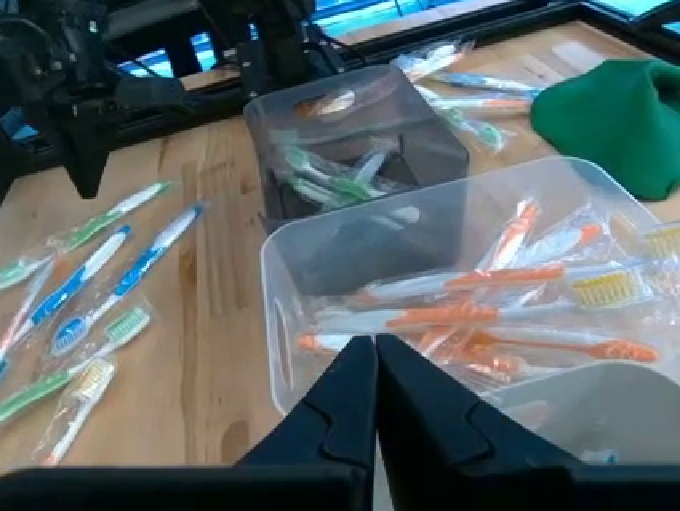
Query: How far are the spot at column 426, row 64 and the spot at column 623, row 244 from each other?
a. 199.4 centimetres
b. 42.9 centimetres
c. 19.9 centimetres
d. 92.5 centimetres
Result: b
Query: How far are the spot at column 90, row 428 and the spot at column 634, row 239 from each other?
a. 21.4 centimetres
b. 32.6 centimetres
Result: b
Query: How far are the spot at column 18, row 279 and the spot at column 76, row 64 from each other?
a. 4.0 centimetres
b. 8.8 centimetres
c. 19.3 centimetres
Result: c
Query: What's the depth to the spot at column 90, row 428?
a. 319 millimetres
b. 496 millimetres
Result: a
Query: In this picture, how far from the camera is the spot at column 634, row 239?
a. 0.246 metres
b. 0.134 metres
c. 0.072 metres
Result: a
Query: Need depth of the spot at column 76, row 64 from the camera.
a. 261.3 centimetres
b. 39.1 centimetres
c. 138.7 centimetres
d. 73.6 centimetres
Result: b
